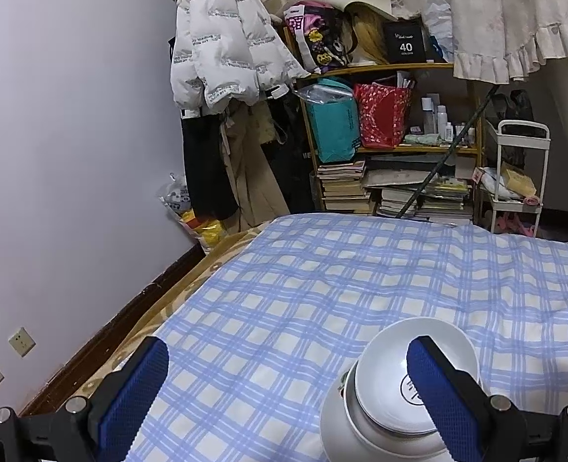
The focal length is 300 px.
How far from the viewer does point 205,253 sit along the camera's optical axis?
4.699ft

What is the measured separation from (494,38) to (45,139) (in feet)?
5.200

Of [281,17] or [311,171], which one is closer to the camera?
[281,17]

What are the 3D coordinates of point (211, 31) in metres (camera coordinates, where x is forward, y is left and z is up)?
(0.805, 0.230, 0.641)

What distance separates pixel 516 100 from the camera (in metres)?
0.671

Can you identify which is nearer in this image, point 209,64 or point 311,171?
point 209,64

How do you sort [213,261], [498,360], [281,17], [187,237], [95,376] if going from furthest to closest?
[187,237]
[281,17]
[213,261]
[95,376]
[498,360]

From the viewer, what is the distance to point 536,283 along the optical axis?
0.365 meters

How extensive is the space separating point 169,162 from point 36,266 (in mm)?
737

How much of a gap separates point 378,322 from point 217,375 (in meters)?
0.234

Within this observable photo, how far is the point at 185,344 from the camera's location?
17.18 inches

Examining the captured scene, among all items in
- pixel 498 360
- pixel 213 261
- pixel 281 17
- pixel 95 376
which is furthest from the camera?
pixel 281 17

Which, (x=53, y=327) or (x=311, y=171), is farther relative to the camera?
(x=311, y=171)

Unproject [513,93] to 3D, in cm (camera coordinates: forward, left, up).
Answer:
(70.0, -73.2, 46.3)

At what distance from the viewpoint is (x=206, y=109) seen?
101.7cm

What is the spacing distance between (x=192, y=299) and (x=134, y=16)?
132.7 cm

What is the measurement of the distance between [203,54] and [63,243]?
83.5cm

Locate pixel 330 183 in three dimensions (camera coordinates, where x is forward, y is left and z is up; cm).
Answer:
(125.2, -19.3, 19.9)

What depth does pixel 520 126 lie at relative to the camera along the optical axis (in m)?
0.694

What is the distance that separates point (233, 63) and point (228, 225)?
695 millimetres

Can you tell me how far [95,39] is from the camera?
0.905 metres

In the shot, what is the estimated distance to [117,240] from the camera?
1.126 m

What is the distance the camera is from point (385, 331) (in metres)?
0.274
